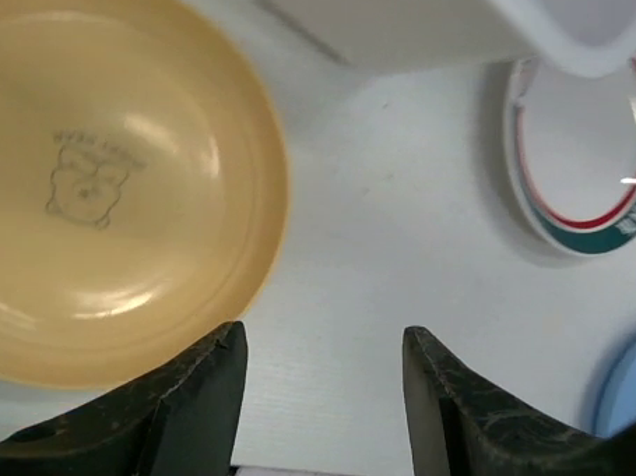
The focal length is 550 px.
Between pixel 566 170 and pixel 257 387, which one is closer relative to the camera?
pixel 257 387

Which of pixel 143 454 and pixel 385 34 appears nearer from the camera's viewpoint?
pixel 143 454

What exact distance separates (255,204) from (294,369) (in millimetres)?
109

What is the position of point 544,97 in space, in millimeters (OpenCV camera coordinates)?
(174, -108, 419)

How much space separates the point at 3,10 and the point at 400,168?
0.766 feet

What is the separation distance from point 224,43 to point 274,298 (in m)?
0.146

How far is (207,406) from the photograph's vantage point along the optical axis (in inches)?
4.32

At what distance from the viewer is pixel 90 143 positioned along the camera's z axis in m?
0.287

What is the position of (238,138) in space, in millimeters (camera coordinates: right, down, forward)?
(-44, -55, 315)

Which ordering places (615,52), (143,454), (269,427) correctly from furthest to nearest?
(269,427) → (615,52) → (143,454)

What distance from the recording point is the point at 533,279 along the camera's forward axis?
43.0 cm

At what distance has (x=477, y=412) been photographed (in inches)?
3.25

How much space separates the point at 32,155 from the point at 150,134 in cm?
5.7

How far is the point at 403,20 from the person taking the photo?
0.252 metres

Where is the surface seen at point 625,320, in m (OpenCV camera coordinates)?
(0.282, 0.075, 0.484)

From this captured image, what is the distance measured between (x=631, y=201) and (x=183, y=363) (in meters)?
0.458

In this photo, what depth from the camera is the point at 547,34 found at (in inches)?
7.91

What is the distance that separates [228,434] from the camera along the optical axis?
0.129m

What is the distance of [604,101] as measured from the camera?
1.470 feet

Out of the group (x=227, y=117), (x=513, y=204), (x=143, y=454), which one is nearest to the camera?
(x=143, y=454)

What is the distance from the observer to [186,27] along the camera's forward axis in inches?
11.57

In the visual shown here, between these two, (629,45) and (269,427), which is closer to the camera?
(629,45)

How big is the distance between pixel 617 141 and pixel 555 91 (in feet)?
0.274
